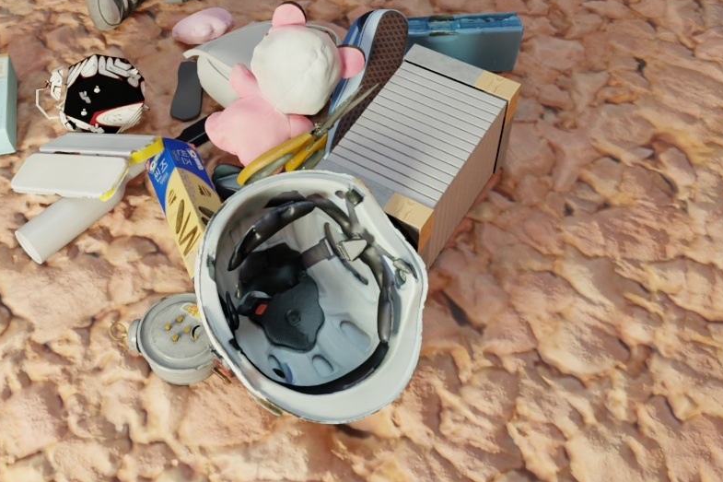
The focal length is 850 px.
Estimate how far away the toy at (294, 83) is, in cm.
109.4
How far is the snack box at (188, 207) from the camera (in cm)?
107.3
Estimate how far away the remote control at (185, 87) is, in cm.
126.1
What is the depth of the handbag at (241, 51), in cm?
124.0
